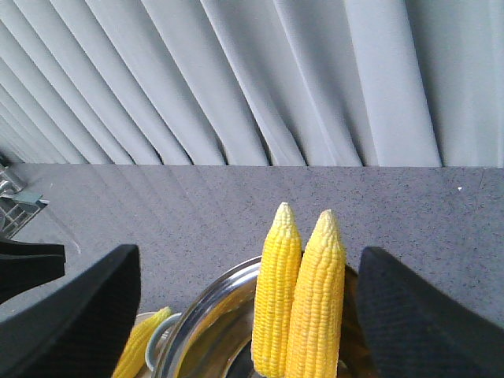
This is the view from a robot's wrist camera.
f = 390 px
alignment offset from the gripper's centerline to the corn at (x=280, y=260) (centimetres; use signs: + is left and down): [-3.2, 14.4]
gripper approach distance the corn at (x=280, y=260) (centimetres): 23.0
